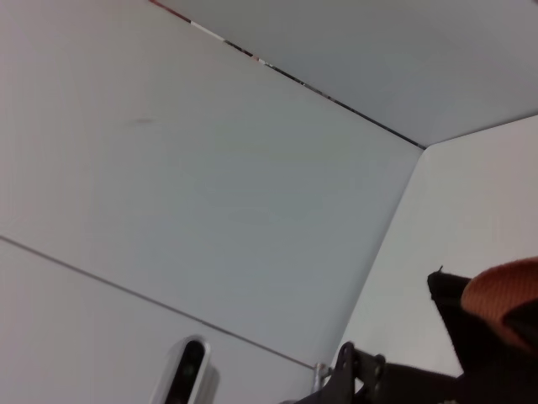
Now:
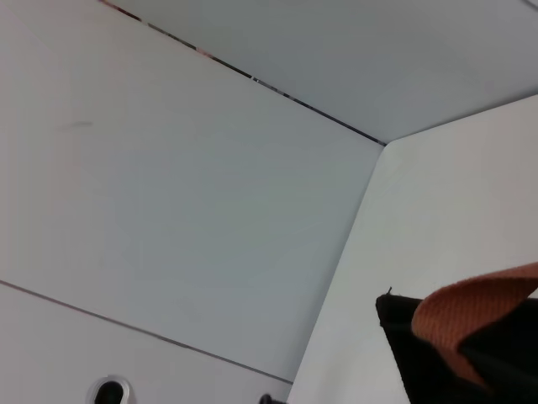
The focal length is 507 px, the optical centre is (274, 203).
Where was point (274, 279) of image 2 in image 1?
[315, 272]
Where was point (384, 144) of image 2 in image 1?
[424, 147]
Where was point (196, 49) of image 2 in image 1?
[252, 56]
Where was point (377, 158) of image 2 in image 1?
[417, 161]
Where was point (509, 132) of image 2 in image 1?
out of view
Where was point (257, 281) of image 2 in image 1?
[299, 274]
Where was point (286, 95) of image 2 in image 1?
[329, 97]
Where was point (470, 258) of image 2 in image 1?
[505, 257]
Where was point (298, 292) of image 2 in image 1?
[338, 286]
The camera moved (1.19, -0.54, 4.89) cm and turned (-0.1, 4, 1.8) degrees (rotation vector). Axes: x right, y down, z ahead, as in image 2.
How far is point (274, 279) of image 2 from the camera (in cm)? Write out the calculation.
Same point in image 1: (315, 272)
Lens distortion: small
Corrected for the turn = (315, 272) rotated by (0.1, -4, -1.8) degrees = (282, 270)
Shift in y = 270 - 279 = -9 px, too small to triangulate
Depth: about 77.3 cm
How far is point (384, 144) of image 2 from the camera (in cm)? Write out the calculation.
Same point in image 1: (424, 147)
Lens distortion: small
Corrected for the turn = (424, 147) rotated by (0.1, -4, -1.8) degrees = (384, 143)
Shift in y = 143 - 144 = -1 px, too small to triangulate
Depth: about 81.8 cm
